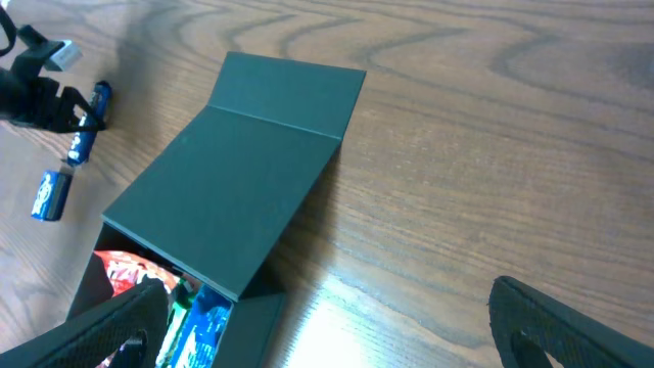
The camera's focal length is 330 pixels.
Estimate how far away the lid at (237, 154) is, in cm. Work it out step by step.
Real size ≈ 25.4 cm
Endpoints: (169, 259), (297, 62)
Apparent size = √((297 - 169)² + (259 - 62)²) = 235 px
Depth = focal length · real size / apparent size = 330 · 25.4 / 235 = 35.7 cm
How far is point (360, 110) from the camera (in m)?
0.345
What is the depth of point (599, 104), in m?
0.261
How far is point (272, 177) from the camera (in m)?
0.337
